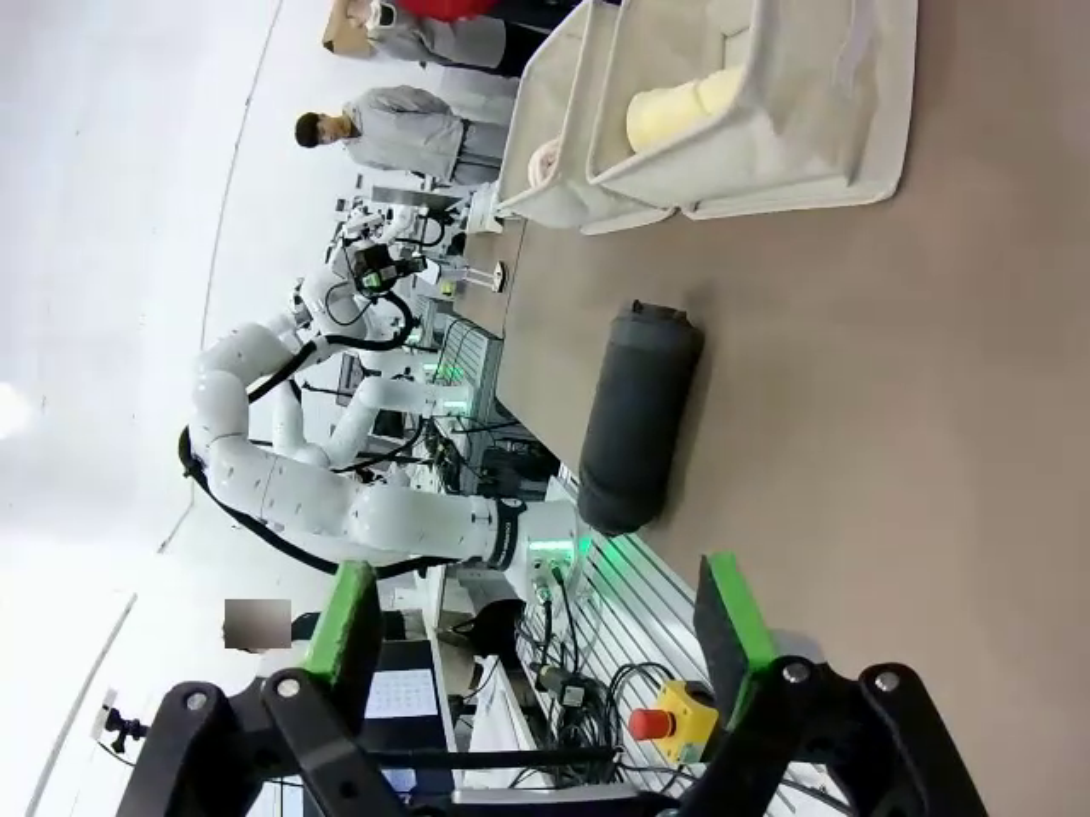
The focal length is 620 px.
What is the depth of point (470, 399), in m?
2.112
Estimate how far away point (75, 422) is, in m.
3.658
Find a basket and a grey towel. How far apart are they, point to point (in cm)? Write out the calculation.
Basket: pixel (801, 106), depth ≈ 29.7 cm
Grey towel: pixel (639, 417), depth ≈ 51.8 cm
Difference in the image plane ≈ 18.6 cm
Depth difference = 51.8 - 29.7 = 22.1 cm
Total distance = √(difference in the image plane² + depth difference²) = √(18.6² + 22.1²) = 28.9 cm
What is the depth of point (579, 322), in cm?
87.3
